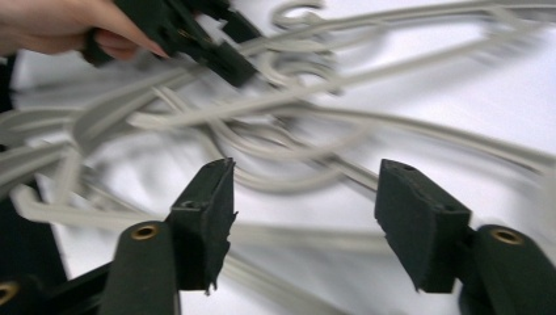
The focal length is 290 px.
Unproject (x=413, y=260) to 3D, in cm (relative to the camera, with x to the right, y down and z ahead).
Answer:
(3.9, 2.9, 8.1)

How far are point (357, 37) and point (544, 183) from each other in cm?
19.5

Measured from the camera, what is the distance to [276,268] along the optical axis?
16.6 centimetres

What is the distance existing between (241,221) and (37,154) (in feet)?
0.584

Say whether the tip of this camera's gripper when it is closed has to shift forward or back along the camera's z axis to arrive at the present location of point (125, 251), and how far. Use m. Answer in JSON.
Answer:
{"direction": "back", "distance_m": 0.050}

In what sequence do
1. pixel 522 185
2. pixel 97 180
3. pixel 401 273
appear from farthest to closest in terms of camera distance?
pixel 97 180 → pixel 522 185 → pixel 401 273

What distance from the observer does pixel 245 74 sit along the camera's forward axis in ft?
0.737

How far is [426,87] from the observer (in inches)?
9.29

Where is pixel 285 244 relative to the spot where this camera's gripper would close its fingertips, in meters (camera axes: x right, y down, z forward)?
(-0.004, 0.047, 0.061)

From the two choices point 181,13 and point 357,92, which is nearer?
point 181,13

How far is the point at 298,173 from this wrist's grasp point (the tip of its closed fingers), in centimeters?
8.8

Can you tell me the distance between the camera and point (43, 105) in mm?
275

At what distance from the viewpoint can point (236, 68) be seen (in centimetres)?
22.1

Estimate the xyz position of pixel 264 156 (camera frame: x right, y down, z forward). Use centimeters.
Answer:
(-1.0, 0.0, 21.1)

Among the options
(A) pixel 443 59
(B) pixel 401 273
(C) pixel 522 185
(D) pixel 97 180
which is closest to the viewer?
(B) pixel 401 273

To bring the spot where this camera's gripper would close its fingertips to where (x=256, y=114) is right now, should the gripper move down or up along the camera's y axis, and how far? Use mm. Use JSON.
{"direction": "up", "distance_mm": 40}

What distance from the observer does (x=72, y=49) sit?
0.249 metres

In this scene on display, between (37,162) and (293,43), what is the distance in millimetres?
240

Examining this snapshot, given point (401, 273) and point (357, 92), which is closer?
point (401, 273)

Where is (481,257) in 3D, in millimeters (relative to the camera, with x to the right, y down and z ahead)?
(46, 23, 63)

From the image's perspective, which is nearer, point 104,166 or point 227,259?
point 227,259

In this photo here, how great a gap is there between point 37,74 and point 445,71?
1.344ft

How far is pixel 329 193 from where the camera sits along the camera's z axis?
0.190 meters

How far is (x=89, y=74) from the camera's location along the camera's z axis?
0.970 ft

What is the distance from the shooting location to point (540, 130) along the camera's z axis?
0.200 meters

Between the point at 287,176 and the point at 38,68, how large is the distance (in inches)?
12.34

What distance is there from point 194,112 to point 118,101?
0.069 m
